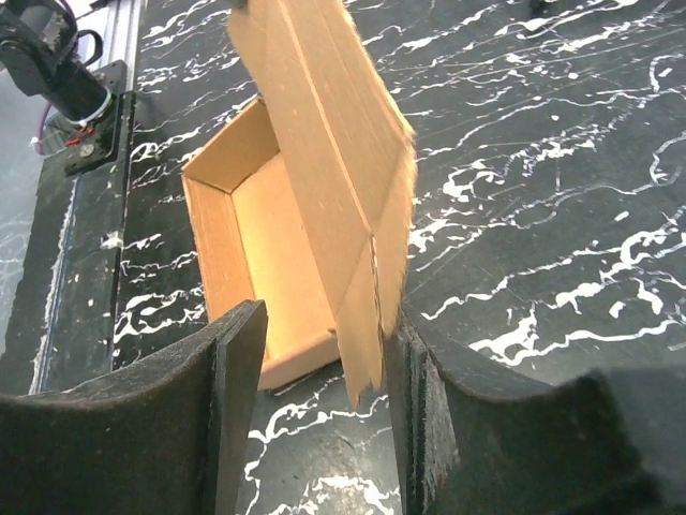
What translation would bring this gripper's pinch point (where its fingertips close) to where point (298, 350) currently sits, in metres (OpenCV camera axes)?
(-0.020, 0.038, 0.109)

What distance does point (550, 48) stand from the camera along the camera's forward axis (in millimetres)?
375

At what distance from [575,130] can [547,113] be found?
28 millimetres

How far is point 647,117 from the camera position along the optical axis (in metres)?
0.315

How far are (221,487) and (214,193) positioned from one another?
308 millimetres

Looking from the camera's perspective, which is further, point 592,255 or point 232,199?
point 232,199

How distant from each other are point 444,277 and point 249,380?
0.208m

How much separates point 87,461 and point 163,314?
337 mm

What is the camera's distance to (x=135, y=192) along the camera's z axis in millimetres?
451

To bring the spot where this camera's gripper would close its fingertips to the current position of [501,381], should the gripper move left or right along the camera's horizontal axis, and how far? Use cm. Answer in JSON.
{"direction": "right", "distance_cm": 3.6}

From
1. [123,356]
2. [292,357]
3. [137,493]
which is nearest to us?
[137,493]

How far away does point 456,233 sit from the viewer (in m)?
0.317

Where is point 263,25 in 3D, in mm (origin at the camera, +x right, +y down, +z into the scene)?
(-46, -133, 236)

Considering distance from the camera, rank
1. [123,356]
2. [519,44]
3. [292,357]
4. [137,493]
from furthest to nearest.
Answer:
[519,44] → [123,356] → [292,357] → [137,493]

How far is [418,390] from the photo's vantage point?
0.088 m

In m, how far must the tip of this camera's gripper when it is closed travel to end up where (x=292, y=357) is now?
0.122

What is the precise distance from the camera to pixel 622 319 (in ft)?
0.843

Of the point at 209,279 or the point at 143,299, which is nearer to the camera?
the point at 209,279

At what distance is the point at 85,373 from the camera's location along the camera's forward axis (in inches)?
14.19

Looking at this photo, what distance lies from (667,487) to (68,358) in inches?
17.44

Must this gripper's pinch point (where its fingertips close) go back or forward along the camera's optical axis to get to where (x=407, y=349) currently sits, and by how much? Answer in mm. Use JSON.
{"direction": "back", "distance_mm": 49}

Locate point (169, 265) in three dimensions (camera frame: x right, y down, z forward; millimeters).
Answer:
(-160, 4, 387)

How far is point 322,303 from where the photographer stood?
293 millimetres

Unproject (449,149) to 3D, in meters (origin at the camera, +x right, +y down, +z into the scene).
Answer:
(0.089, -0.094, 0.355)

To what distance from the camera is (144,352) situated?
0.350 m

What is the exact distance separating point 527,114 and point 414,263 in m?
0.163

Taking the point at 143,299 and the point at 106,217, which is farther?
the point at 106,217
